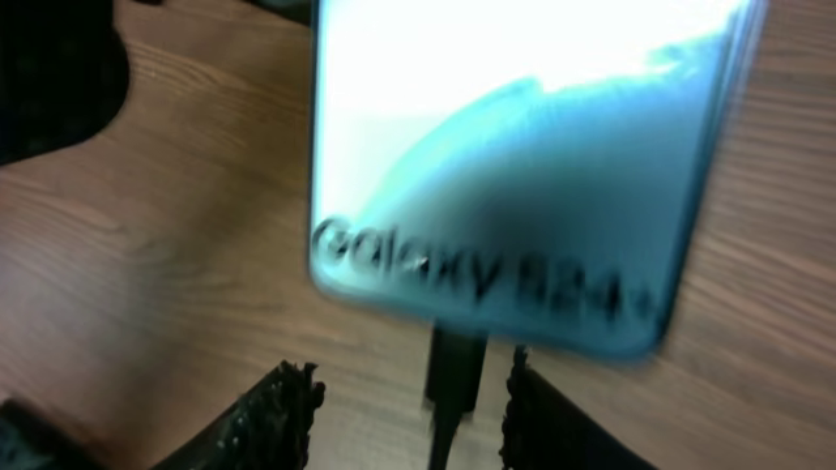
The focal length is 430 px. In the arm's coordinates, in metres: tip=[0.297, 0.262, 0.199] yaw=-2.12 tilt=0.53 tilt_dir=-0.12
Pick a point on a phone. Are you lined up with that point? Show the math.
Phone: pixel (517, 116)
Going straight down, the gripper lands at: (486, 298)
Gap right in the image ~ 0.024 m
Gap up in the image ~ 0.055 m
Image right, in the arm's axes = (cos(yaw), sin(yaw)) = (cos(-2.12), sin(-2.12)) = (-0.522, -0.853)
Image up, in the arm's axes = (-sin(yaw), cos(yaw)) = (0.853, -0.522)
Move = gap right * image right + gap up * image up = 0.024 * (-0.522, -0.853) + 0.055 * (0.853, -0.522) = (0.034, -0.049) m
Target = tip + move = (0.297, 0.262) + (0.034, -0.049) = (0.331, 0.213) m
Length of the move = sqrt(0.034**2 + (-0.049)**2) = 0.060 m
Lined up (within 0.02 m)? 0.060 >= 0.02, so no
